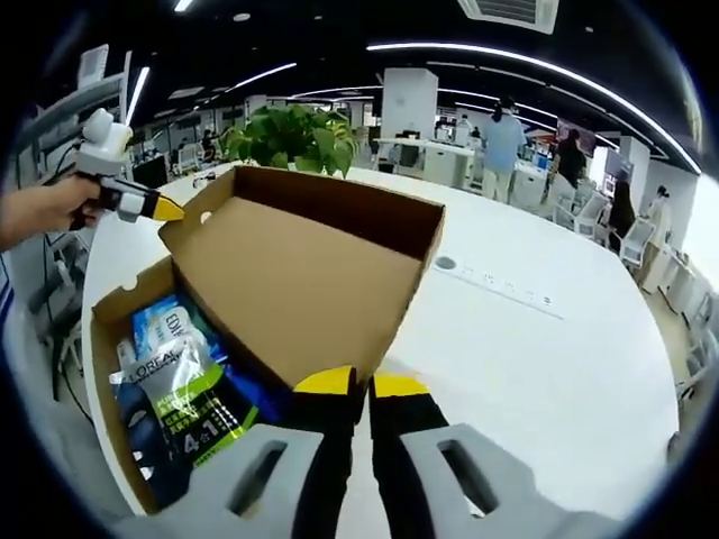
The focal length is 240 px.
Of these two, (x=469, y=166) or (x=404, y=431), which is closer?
(x=404, y=431)

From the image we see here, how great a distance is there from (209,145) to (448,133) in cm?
569.7

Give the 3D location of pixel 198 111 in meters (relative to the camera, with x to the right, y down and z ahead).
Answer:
(-4.327, -4.101, 4.179)

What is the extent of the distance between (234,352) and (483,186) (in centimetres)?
278.8

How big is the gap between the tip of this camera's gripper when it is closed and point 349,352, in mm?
25

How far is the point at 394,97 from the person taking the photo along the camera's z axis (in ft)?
14.796

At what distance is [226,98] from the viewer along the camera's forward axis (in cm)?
451.4

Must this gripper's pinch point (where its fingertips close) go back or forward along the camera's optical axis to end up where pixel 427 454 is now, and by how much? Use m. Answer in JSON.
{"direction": "back", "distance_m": 0.080}

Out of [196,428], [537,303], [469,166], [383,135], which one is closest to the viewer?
[196,428]

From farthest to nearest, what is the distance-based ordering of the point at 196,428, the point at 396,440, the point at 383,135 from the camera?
the point at 383,135 > the point at 196,428 > the point at 396,440

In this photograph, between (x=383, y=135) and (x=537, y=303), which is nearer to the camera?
(x=537, y=303)

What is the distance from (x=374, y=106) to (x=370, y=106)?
19.2cm

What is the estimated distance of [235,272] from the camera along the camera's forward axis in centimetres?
20.0

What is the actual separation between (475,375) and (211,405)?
26.2cm

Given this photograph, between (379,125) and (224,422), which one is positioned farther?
(379,125)

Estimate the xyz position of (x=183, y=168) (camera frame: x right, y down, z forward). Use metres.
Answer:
(-3.886, -2.121, 3.806)

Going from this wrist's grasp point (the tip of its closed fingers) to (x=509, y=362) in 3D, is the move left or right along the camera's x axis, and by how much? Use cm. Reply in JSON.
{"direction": "right", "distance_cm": 17.5}

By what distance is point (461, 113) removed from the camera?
5040 millimetres

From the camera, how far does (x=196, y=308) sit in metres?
0.236

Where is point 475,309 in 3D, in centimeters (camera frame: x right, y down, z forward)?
(16.9, 6.5, 31.7)

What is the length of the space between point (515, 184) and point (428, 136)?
10.649 feet

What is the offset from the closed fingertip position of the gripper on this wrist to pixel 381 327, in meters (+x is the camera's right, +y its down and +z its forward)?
(0.002, -0.015, 0.025)

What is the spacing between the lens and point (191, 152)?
3.845 metres

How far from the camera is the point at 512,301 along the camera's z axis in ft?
1.081

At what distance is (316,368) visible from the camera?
0.454ft

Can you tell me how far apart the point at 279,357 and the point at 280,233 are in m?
0.123

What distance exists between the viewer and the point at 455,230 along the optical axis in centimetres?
53.5
